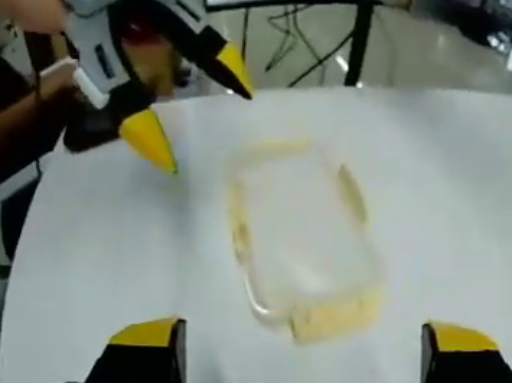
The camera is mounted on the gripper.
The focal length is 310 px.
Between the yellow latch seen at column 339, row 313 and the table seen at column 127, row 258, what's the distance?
17.4 centimeters
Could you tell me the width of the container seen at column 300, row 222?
11.6 centimeters
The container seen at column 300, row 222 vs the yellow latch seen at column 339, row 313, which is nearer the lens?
The yellow latch
